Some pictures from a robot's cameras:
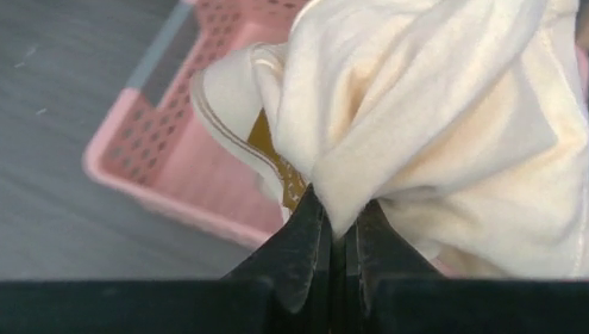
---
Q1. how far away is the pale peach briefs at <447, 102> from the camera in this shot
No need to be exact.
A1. 12 centimetres

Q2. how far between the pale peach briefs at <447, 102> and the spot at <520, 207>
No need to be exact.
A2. 4 centimetres

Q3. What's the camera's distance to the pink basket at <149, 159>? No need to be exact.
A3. 39 centimetres

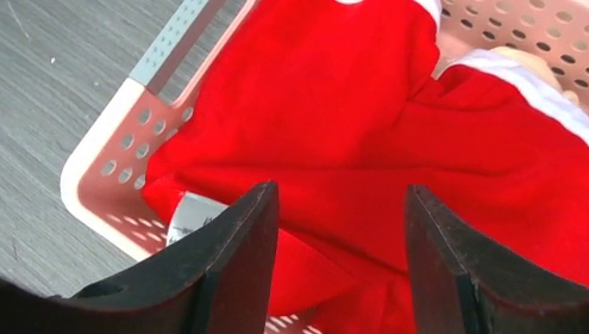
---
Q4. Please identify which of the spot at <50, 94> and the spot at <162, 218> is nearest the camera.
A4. the spot at <162, 218>

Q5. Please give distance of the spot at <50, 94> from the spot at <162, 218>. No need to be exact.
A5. 15 centimetres

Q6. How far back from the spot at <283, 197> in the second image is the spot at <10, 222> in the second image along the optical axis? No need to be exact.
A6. 11 centimetres

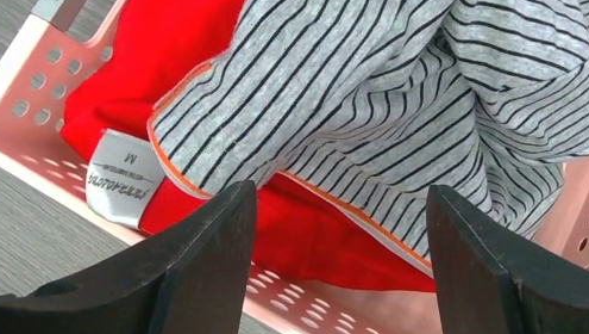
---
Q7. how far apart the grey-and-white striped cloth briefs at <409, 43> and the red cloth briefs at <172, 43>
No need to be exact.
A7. 13 centimetres

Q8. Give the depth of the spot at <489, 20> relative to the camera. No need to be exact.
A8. 15 centimetres

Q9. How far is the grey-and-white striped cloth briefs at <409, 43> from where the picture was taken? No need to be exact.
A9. 16 centimetres

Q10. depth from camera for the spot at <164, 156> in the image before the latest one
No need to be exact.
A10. 26 centimetres

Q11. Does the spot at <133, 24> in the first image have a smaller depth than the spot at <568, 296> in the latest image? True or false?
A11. false

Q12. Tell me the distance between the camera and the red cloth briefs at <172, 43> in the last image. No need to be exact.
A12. 24 centimetres

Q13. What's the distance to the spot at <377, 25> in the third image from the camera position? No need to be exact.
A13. 16 centimetres

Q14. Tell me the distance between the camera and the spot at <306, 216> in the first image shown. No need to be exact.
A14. 11 centimetres

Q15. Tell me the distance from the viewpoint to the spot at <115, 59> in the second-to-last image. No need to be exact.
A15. 35 centimetres

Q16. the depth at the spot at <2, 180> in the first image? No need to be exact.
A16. 43 centimetres

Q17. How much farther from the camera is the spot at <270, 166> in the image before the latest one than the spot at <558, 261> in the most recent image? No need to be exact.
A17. 15 centimetres

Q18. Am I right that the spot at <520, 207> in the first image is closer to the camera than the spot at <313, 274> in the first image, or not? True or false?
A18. false

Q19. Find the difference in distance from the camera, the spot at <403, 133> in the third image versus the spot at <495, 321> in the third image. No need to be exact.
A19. 11 centimetres

